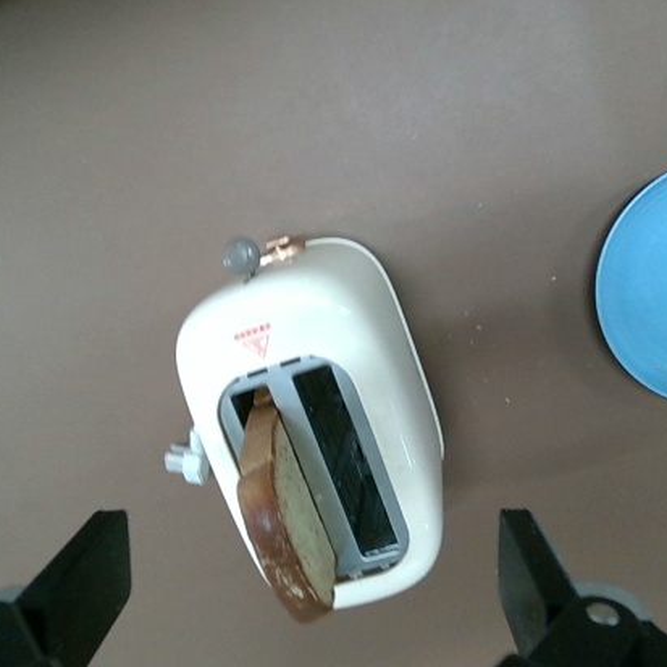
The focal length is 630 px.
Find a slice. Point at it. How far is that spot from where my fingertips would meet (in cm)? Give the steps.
Where the fingertips would meet: pixel (316, 522), depth: about 16.4 cm
Slice: pixel (276, 515), depth: about 32.1 cm
Forward = object depth - fingertip depth = 32.1 - 16.4 = 15.7 cm
Right of the fingertips: about -3.0 cm
Down from the fingertips: about 5.6 cm
Distance = sqrt(forward^2 + right^2 + down^2) = sqrt(15.7^2 + (-3.0)^2 + 5.6^2) = 16.9 cm
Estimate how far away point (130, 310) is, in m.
0.557
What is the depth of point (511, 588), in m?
0.137
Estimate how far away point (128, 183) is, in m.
0.535
